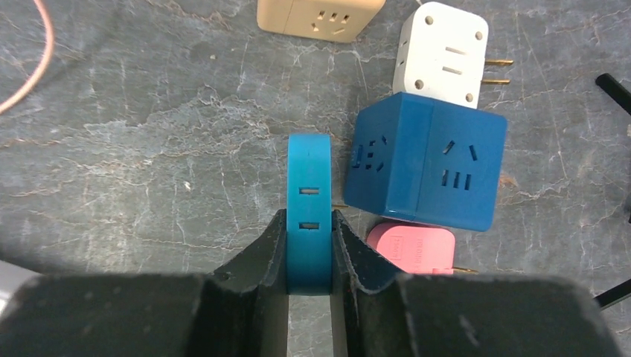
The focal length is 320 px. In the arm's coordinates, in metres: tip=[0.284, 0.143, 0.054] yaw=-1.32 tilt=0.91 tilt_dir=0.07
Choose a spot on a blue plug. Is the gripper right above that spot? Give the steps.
Blue plug: pixel (428, 141)
Where the gripper would land: (294, 207)
Offset right in the picture ~ 0.051 m
Offset up in the picture ~ 0.034 m
Picture right, in the arm's axes = (cos(yaw), sin(yaw)) = (cos(-1.32), sin(-1.32)) = (0.248, -0.969)
Picture up, in the arm's axes = (-sin(yaw), cos(yaw)) = (0.969, 0.248)
Move = offset right * picture right + offset up * picture up = 0.051 * (0.248, -0.969) + 0.034 * (0.969, 0.248) = (0.046, -0.041) m
Goal = tip + move = (0.284, 0.143) + (0.046, -0.041) = (0.330, 0.102) m
Length of the move = sqrt(0.046**2 + (-0.041)**2) = 0.062 m
Lined up (within 0.02 m)? 0.062 >= 0.02, so no
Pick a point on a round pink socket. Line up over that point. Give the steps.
Round pink socket: pixel (417, 248)
Where the gripper would land: (294, 207)
Offset right in the picture ~ 0.073 m
Offset up in the picture ~ -0.025 m
Picture right, in the arm's axes = (cos(yaw), sin(yaw)) = (cos(-1.32), sin(-1.32)) = (0.248, -0.969)
Picture up, in the arm's axes = (-sin(yaw), cos(yaw)) = (0.969, 0.248)
Move = offset right * picture right + offset up * picture up = 0.073 * (0.248, -0.969) + (-0.025) * (0.969, 0.248) = (-0.006, -0.077) m
Goal = tip + move = (0.284, 0.143) + (-0.006, -0.077) = (0.278, 0.066) m
Length of the move = sqrt((-0.006)**2 + (-0.077)**2) = 0.077 m
Lined up to begin with (within 0.02 m)? 0.077 >= 0.02, so no
